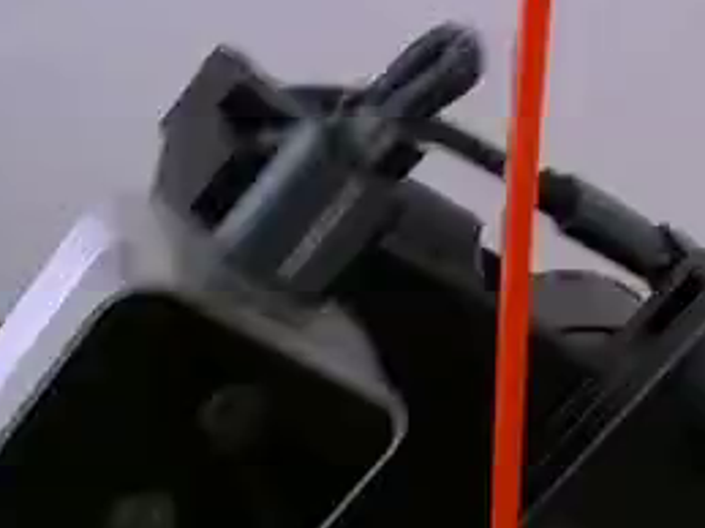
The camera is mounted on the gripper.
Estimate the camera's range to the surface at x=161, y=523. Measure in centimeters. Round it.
~13 cm.

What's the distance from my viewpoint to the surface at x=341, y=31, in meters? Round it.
~0.76 m.

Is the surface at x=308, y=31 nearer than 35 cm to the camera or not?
No.

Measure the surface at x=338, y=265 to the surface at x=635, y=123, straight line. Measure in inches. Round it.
~27 in.

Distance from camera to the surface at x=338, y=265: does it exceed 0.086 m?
Yes.

